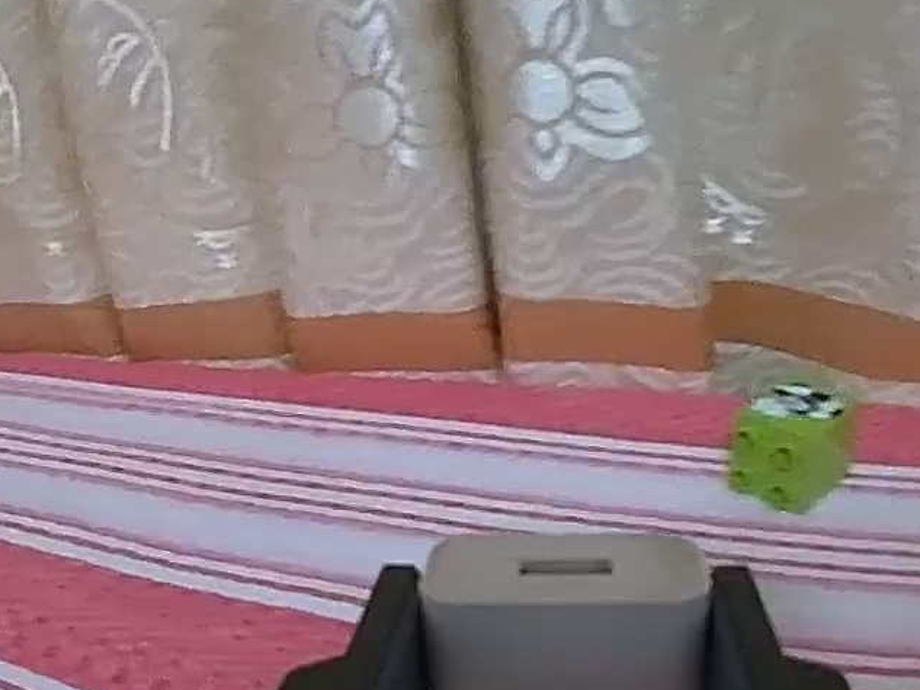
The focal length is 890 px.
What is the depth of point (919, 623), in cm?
24.7
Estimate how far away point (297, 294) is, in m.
0.381
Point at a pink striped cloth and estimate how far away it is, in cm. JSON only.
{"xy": [35, 577], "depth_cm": 26.0}
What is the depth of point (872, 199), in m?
0.341
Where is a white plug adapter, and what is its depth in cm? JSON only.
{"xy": [560, 642], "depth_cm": 11.0}
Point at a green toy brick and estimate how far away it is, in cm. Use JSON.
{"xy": [794, 432], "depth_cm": 29.2}
